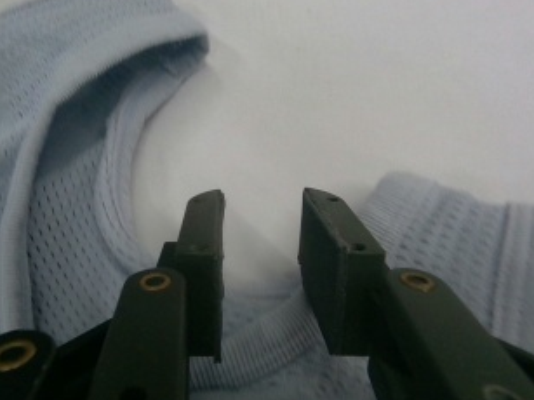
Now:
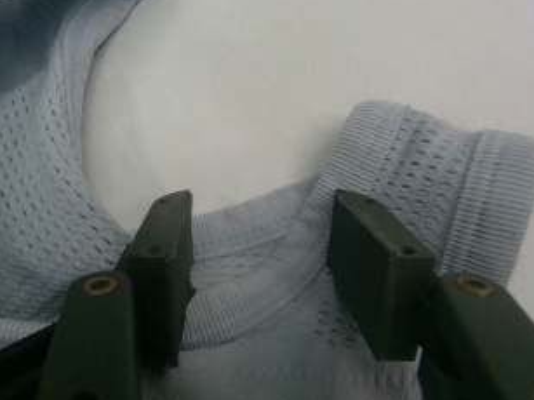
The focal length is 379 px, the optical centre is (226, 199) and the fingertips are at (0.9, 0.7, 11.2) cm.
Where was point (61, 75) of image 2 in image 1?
[115, 147]
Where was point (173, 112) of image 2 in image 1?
[214, 183]
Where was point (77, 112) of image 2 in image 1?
[126, 178]
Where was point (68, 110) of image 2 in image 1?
[123, 179]
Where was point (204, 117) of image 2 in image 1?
[243, 189]
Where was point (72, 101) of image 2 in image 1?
[122, 169]
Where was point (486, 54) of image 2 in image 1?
[496, 139]
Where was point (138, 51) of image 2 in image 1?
[184, 124]
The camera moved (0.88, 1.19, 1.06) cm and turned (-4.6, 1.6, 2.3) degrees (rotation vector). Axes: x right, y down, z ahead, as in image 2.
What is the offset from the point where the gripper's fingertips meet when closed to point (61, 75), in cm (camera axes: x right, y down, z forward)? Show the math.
In image 1: (115, 147)
Lens distortion: small
Corrected for the turn = (115, 147) rotated by (4.6, -1.6, -2.3) degrees = (99, 120)
Disparity in y = 120 - 75 = 45 px
Pixels from centre = 120 - 199 = -79 px
Depth = (focal length · move down - pixels from centre · move ahead) / disparity = (379 · 1.19 - (-79) · 1.06) / 45 = (451.01 - (-83.74)) / 45 = 534.75 / 45 = 11.9 cm
Right of the camera = (x - centre x) · depth / focal length = (61 - 226) · 11.9 / 379 = -5.2 cm
Down from the camera = (y - centre y) · depth / focal length = (75 - 199) · 11.9 / 379 = -3.9 cm
Offset = (right, down, depth) - fingertips = (-5.2, -3.9, 11.9) - (0.9, 0.7, 11.2) = (-6.1, -4.6, 0.7) cm
Would closing now pinch that exact spot? no
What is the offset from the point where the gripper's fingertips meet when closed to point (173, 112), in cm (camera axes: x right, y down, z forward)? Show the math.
In image 1: (214, 183)
Lens distortion: small
Corrected for the turn = (214, 183) rotated by (4.6, -1.6, -2.3) degrees = (202, 153)
Disparity in y = 153 - 112 = 41 px
Pixels from centre = 153 - 199 = -46 px
Depth = (focal length · move down - pixels from centre · move ahead) / disparity = (379 · 1.19 - (-46) · 1.06) / 41 = (451.01 - (-48.76)) / 41 = 499.77 / 41 = 12.2 cm
Right of the camera = (x - centre x) · depth / focal length = (173 - 226) · 12.2 / 379 = -1.7 cm
Down from the camera = (y - centre y) · depth / focal length = (112 - 199) · 12.2 / 379 = -2.8 cm
Offset = (right, down, depth) - fingertips = (-1.7, -2.8, 12.2) - (0.9, 0.7, 11.2) = (-2.6, -3.5, 1.0) cm
Would closing now pinch that exact spot? no
